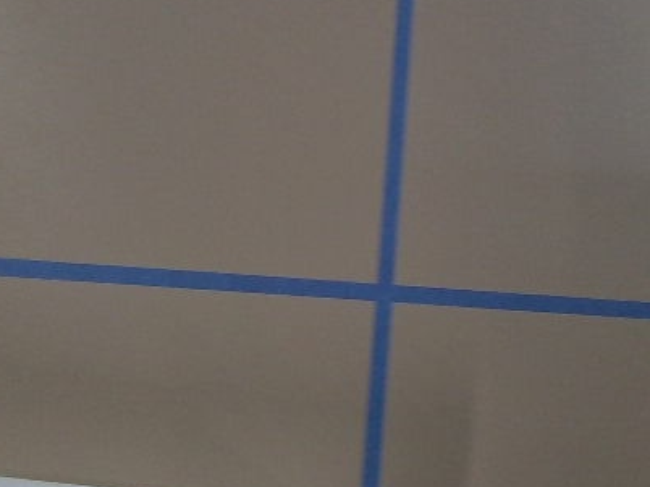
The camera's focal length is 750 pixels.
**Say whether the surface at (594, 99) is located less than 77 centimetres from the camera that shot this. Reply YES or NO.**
YES.

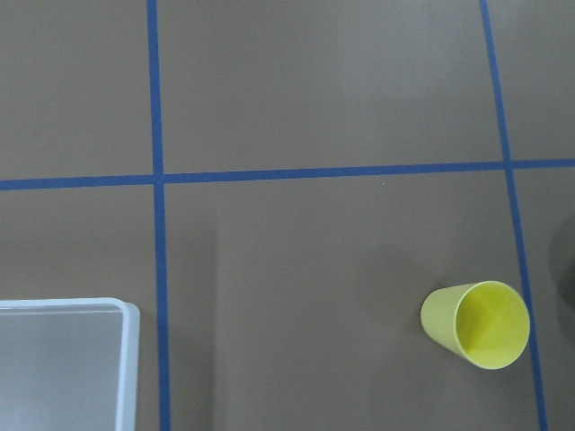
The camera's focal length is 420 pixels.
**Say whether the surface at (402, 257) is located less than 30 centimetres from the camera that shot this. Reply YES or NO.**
NO.

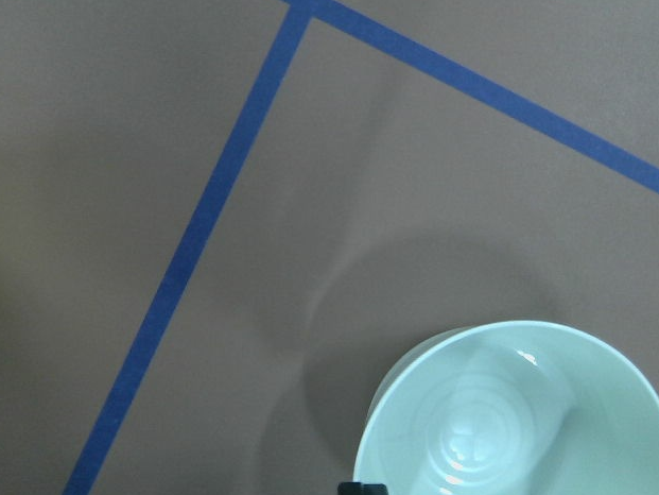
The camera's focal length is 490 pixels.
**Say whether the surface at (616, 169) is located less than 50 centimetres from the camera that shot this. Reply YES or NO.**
YES.

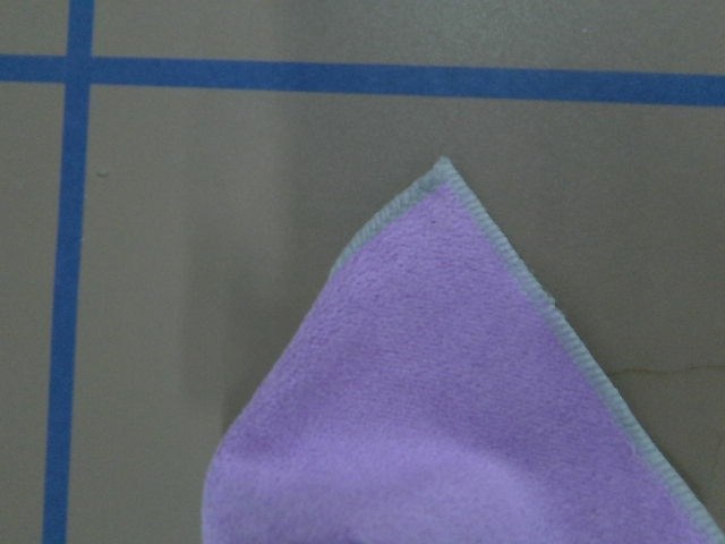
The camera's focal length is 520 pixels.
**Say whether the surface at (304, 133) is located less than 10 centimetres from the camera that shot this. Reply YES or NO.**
NO.

